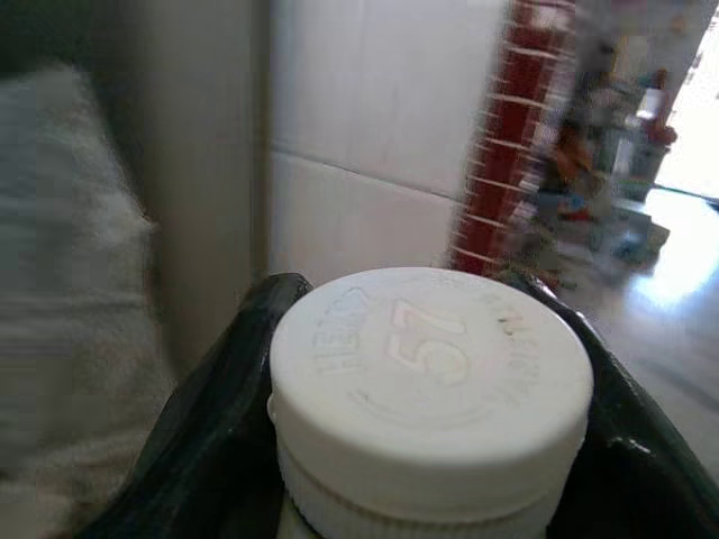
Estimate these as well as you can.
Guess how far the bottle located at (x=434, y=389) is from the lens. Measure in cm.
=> The camera is 5.6 cm from the bottle located at (x=434, y=389).
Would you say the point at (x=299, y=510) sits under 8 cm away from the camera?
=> Yes.
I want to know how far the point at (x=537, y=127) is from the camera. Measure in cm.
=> The point at (x=537, y=127) sits about 50.0 cm away.
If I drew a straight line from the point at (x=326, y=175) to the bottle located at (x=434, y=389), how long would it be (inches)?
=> The distance is about 23.7 in.
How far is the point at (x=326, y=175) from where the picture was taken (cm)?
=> The point at (x=326, y=175) sits about 63.9 cm away.
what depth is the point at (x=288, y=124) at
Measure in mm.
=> Looks like 641 mm.
